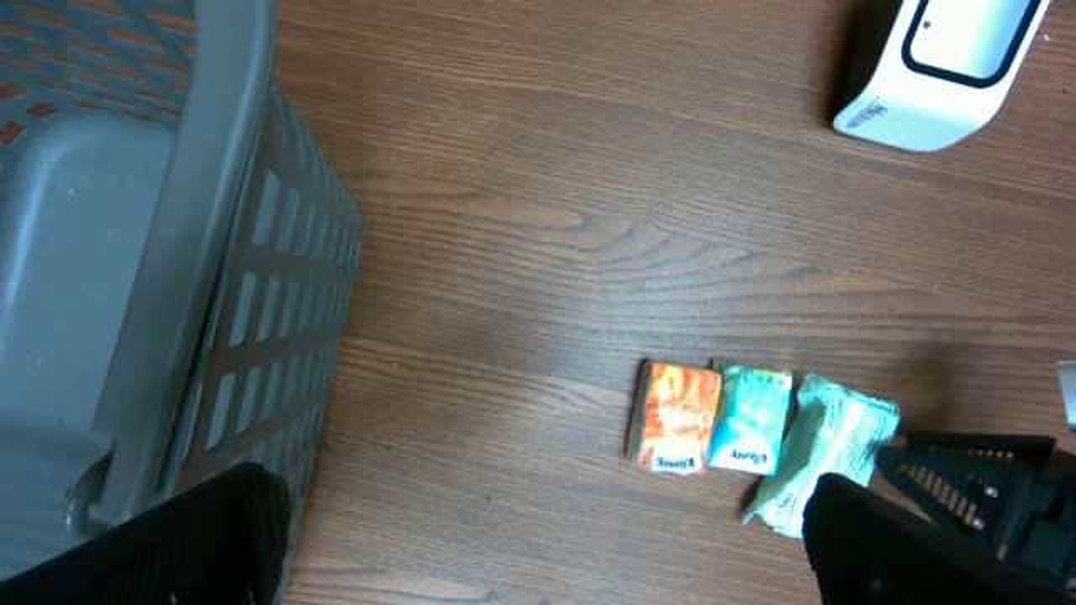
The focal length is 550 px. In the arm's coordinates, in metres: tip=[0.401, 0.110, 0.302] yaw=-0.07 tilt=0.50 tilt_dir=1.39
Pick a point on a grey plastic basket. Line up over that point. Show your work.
Grey plastic basket: at (180, 215)
Where the gripper would land: (513, 367)
Error right in the image ≈ -0.075 m
Error up in the image ≈ 0.053 m
Image right, in the arm's axes = (cos(yaw), sin(yaw)) = (cos(-0.07), sin(-0.07)) = (0.998, -0.070)
Image up, in the arm's axes = (-sin(yaw), cos(yaw)) = (0.070, 0.998)
Move = error right × image right + error up × image up = -0.075 × (0.998, -0.070) + 0.053 × (0.070, 0.998) = (-0.071, 0.058) m
Target = tip + move = (0.401, 0.110) + (-0.071, 0.058) = (0.330, 0.168) m
Length of the move = √((-0.071)² + 0.058²) = 0.092 m
Already lined up (within 0.02 m)? 0.092 ≥ 0.02, so no
